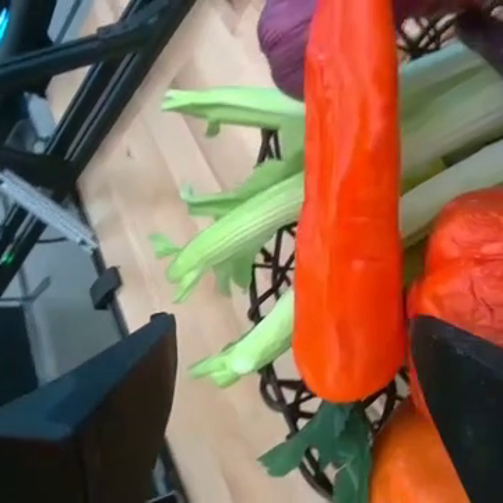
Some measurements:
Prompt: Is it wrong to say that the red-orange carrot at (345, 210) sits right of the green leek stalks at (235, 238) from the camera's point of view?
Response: no

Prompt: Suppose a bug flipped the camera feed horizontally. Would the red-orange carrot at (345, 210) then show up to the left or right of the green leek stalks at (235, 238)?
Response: left

